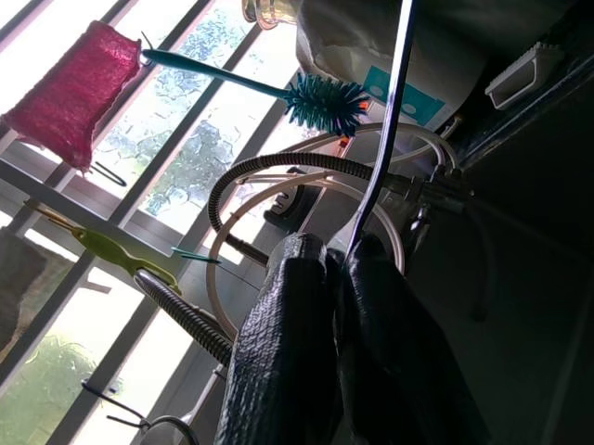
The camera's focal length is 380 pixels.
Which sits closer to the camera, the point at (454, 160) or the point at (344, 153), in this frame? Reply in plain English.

Pretty sure it's the point at (454, 160).

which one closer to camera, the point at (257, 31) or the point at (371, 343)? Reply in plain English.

The point at (371, 343) is closest.

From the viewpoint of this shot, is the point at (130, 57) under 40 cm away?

nope

